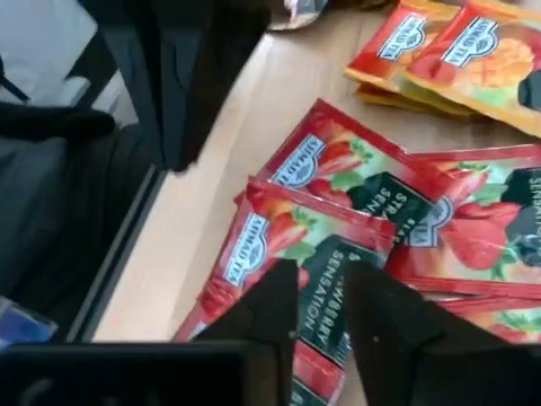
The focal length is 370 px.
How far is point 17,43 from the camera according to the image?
1.69 metres

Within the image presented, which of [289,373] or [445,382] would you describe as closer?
[445,382]

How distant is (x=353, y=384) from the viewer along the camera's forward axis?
12.8cm

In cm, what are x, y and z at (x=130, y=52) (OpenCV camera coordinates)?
(-5.1, -5.4, 13.6)

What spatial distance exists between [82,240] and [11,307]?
0.12 meters

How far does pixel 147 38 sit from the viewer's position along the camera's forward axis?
0.14 meters

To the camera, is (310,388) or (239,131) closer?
(310,388)

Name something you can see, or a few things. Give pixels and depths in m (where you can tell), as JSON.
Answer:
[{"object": "orange packets", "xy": [491, 62], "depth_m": 0.164}, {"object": "red packet", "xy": [294, 254]}]

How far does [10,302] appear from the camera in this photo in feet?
1.66

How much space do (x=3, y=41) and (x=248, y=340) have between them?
2088mm

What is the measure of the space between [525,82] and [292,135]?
10.7cm

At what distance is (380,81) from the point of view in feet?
0.62

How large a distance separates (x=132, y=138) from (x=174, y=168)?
0.50m

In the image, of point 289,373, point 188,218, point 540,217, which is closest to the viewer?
point 289,373

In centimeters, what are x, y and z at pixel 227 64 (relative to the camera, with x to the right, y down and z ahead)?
(-1.7, -5.4, 14.7)

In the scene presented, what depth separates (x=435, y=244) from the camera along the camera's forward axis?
5.44 inches

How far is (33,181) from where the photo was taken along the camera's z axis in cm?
53.1

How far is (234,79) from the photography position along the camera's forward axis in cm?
15.4
